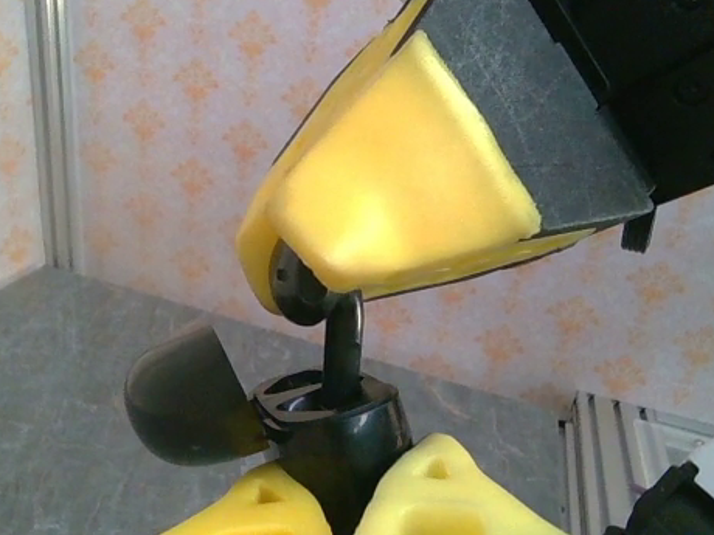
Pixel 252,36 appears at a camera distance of 69.2 cm.
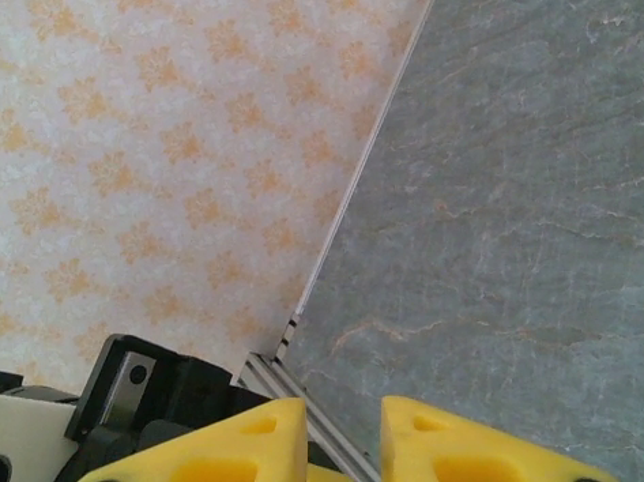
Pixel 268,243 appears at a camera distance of 79.4 cm.
